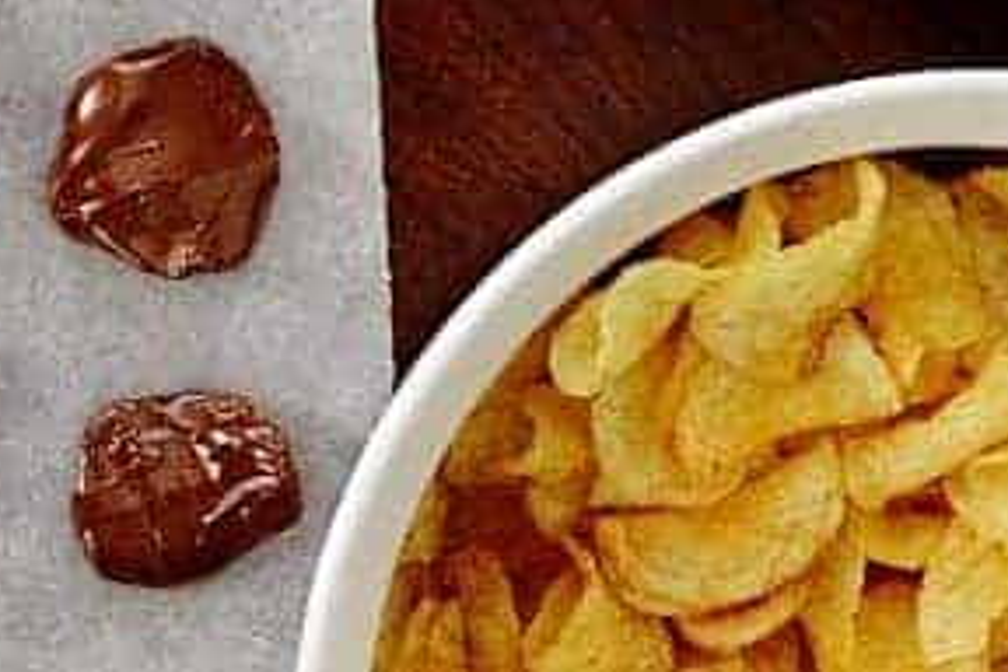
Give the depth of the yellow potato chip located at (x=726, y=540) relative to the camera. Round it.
83cm

